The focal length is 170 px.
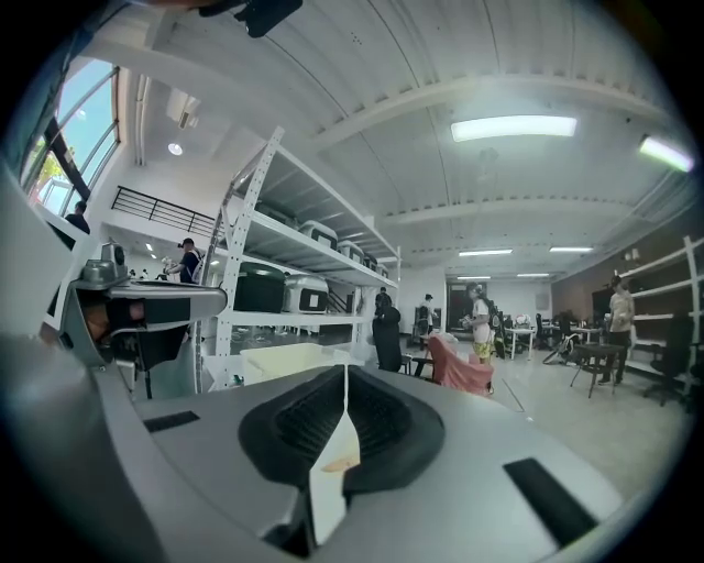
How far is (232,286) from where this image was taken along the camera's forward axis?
0.542m

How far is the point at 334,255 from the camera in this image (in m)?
1.045

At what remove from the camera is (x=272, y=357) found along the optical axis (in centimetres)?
59.9

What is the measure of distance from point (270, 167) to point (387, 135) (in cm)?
137.4

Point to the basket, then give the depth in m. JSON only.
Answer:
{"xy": [287, 359], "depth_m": 0.659}

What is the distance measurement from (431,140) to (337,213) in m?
1.374

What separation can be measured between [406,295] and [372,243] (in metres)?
4.033

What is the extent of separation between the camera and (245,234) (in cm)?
57.8

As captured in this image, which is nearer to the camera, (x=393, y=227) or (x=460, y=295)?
(x=393, y=227)

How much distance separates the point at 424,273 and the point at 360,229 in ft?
14.409

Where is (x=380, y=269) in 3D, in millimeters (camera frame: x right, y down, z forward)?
(359, -159, 1924)

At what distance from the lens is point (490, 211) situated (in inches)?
78.99

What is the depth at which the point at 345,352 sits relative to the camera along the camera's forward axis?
661 millimetres

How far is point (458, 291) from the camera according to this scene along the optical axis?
521.6cm

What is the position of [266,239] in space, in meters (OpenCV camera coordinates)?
(-0.467, -0.250, 0.863)

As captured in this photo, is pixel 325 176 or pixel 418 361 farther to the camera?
pixel 325 176

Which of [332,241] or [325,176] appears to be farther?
[325,176]

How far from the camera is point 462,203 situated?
7.373ft
